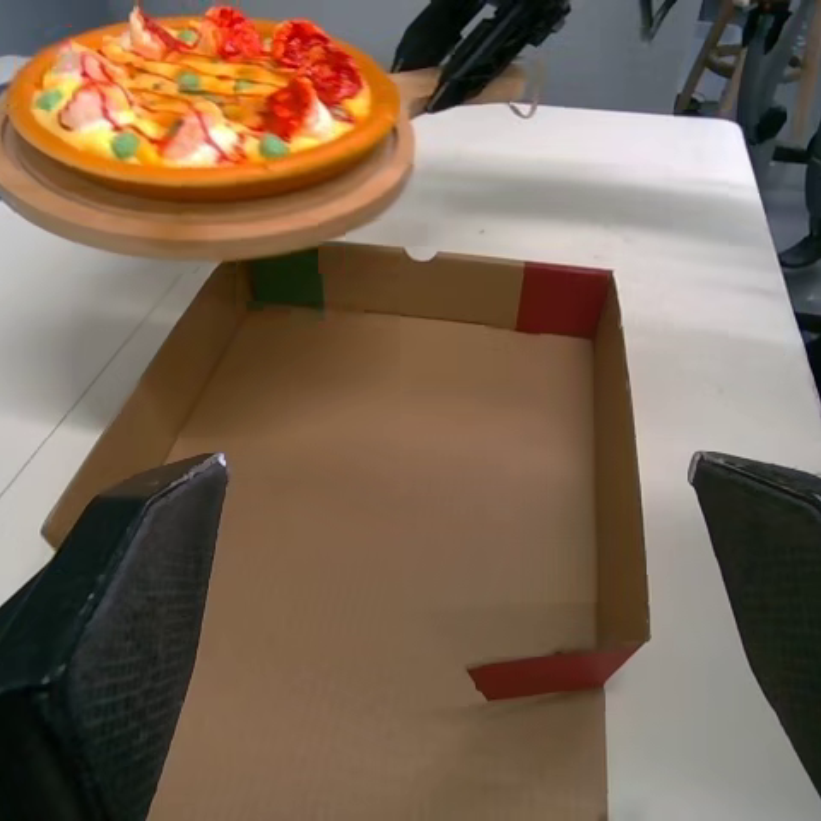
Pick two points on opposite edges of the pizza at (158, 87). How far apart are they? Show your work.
Physical size ~ 13.4 cm
Edges: (36, 87), (368, 87)
Apparent size = 368 - 36 = 332 px
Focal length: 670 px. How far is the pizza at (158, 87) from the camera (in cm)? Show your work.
Distance from the camera = focal length * physical size / apparent size = 670 * 13.4 / 332 = 27.0 cm
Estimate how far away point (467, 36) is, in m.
0.328
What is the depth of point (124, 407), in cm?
28.3
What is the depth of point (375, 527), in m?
0.289
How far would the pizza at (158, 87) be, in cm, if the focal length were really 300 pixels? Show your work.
Distance from the camera = focal length * physical size / apparent size = 300 * 13.4 / 332 = 12.1 cm
